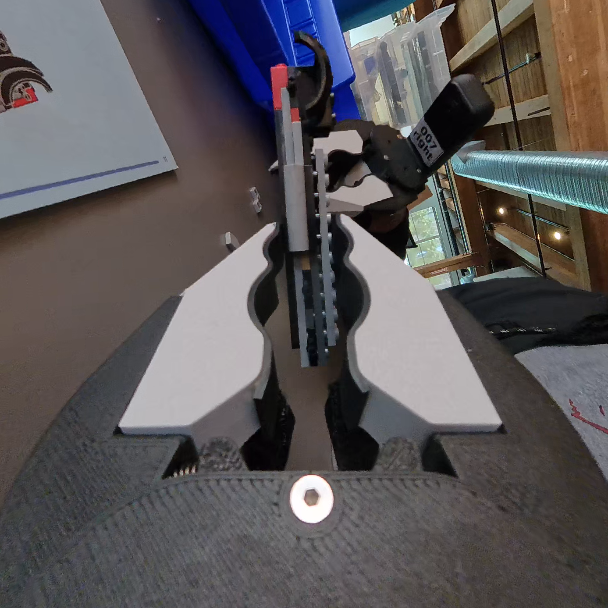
**Question:** the depth at the spot at pixel (187, 22)?
**Answer:** 0.225 metres

**Question:** From the camera, how far is the spot at pixel (16, 138)?
**Answer:** 0.092 metres

**Question:** Judging from the image, how far is the spot at pixel (16, 138) from the spot at pixel (187, 22)?
**Answer:** 0.203 metres

**Question:** What's the z-distance of the spot at pixel (124, 155) from the camera?
**Answer:** 0.132 metres

**Question:** What's the as-the-crow-flies distance from the spot at pixel (123, 256) to the spot at pixel (103, 116)?
**Answer:** 0.055 metres

**Question:** How far away does the spot at pixel (123, 256) sit from the point where this was shot?
**Answer:** 0.124 metres

**Question:** the camera and the spot at pixel (451, 138) less than 0.56 metres apart? True or false?
**Answer:** True

**Question:** Depth estimate for the spot at pixel (141, 296), please.
**Answer:** 0.129 metres

